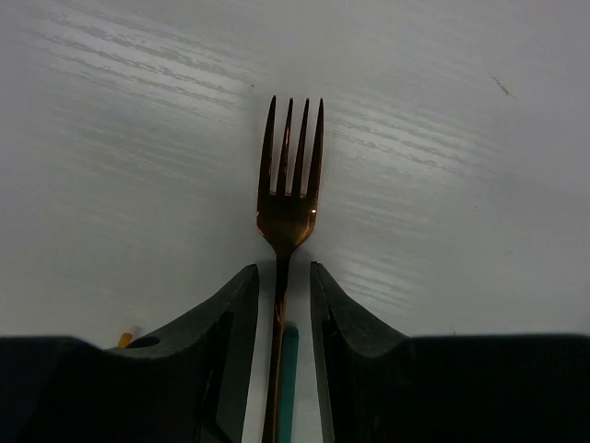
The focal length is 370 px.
Input: Give the depth of the spot at (536, 231) relative to the camera. Report lengths in cm.
Output: 15.4 centimeters.
Input: What's the range from the camera to the spot at (271, 250)? Report lengths in cm.
Output: It's roughly 15.0 centimeters from the lens.
Input: Tell me the distance from the viewpoint to the spot at (411, 250). Report lengths in cm.
Output: It's about 15.4 centimeters away.
Input: In this picture, how far from the camera is the spot at (210, 257)? Report lengths in cm.
Output: Somewhere near 14.9 centimeters.
